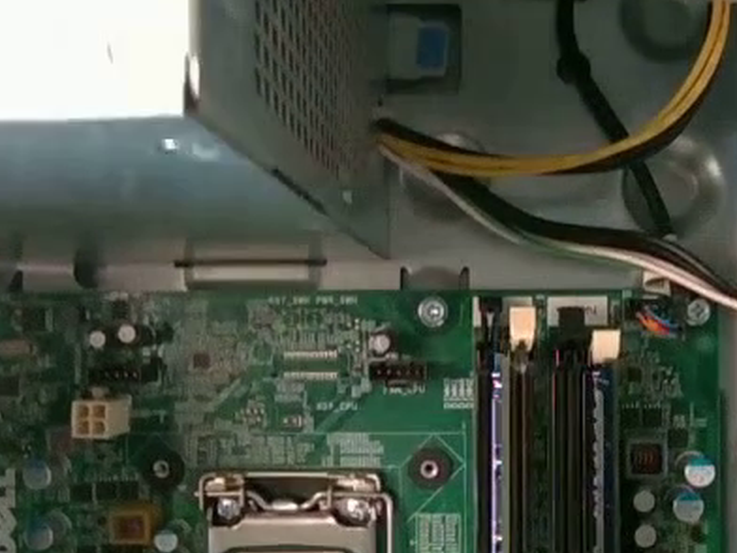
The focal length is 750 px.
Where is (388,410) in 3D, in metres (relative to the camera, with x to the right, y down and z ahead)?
(0.006, 0.037, 0.205)

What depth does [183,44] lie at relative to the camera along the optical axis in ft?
0.225

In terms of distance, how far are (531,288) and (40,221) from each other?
4.81 inches

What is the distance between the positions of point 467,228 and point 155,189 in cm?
12.2

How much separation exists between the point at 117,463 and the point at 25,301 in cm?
5.3

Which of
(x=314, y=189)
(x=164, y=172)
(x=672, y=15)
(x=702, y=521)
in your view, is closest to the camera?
(x=164, y=172)

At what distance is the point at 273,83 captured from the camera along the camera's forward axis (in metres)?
0.097

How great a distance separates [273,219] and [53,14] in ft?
0.220

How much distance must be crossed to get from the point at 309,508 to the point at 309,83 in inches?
4.96

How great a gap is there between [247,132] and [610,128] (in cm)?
15.1

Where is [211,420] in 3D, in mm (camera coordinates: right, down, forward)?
(-43, 40, 211)

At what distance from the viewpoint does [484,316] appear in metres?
0.199

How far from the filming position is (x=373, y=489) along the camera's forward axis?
0.663 feet

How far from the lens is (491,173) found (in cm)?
18.3

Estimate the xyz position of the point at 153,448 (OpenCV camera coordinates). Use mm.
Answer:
(-60, 48, 213)

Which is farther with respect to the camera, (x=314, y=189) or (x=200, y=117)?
(x=314, y=189)

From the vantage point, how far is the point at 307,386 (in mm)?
209

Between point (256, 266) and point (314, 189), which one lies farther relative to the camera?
point (256, 266)

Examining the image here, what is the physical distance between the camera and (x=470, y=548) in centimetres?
19.8

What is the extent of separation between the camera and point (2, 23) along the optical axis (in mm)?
71

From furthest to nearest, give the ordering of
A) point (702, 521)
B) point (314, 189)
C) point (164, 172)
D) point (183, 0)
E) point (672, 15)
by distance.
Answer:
point (672, 15), point (702, 521), point (314, 189), point (164, 172), point (183, 0)

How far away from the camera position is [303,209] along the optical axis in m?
0.124
